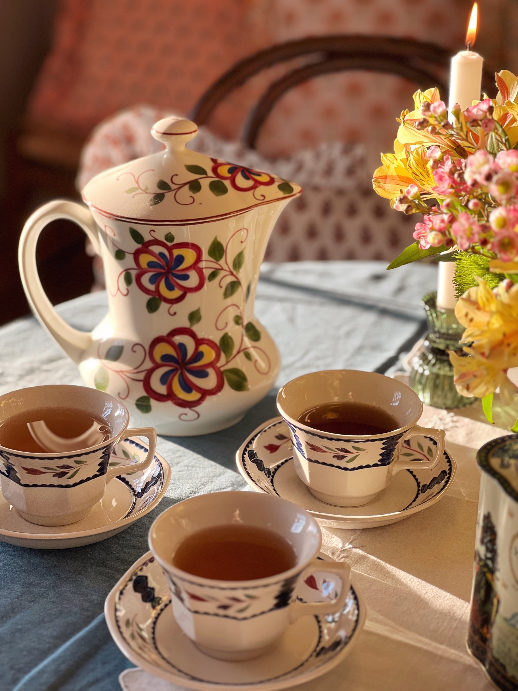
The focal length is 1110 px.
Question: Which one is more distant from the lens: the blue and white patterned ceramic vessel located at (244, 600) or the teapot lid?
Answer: teapot lid

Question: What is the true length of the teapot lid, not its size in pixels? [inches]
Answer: 5.9

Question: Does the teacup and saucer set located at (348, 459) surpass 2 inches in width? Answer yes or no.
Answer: Yes

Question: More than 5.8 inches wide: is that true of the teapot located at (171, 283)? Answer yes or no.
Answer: Yes

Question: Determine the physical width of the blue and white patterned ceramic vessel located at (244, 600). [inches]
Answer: 3.6

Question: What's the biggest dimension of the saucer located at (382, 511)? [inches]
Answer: 5.5

